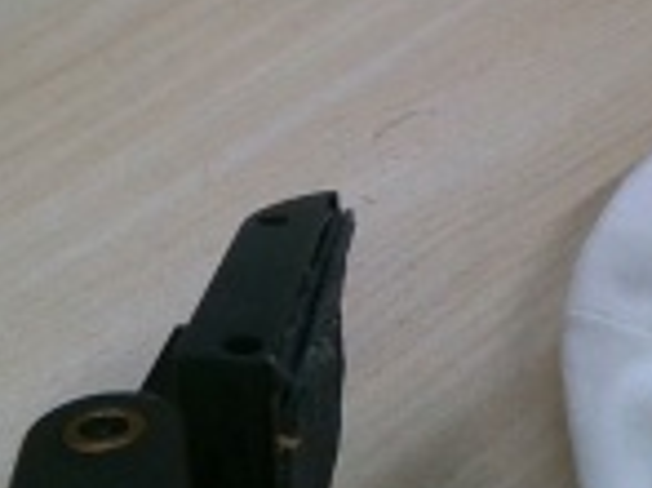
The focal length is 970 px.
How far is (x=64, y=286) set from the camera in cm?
14.3

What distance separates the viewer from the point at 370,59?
0.546 ft

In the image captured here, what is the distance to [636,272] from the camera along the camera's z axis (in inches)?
5.33

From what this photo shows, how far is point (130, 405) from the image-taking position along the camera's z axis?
0.242 ft

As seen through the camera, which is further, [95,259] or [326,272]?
[95,259]

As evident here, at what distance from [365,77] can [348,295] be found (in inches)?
1.65

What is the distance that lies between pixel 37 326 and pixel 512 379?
0.220 ft

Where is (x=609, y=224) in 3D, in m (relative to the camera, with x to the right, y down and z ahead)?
(0.042, -0.003, 0.140)

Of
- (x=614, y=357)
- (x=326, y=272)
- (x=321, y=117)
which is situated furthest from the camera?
(x=321, y=117)

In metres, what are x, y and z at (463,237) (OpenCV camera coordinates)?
(0.022, -0.001, 0.149)

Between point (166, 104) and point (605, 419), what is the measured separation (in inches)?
3.35

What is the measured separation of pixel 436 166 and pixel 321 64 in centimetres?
2.8

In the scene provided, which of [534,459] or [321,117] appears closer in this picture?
[534,459]

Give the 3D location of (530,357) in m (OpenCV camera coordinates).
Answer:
(0.030, 0.016, 0.139)

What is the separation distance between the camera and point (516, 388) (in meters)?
0.14

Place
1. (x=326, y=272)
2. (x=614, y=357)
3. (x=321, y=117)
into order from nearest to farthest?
(x=326, y=272) < (x=614, y=357) < (x=321, y=117)

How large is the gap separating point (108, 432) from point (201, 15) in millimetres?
111

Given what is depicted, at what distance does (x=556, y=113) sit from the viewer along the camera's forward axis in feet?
0.53

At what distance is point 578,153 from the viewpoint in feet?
0.52

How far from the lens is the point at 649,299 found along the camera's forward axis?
13.4cm

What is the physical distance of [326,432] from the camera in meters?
0.08

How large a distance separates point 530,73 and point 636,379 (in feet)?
0.20
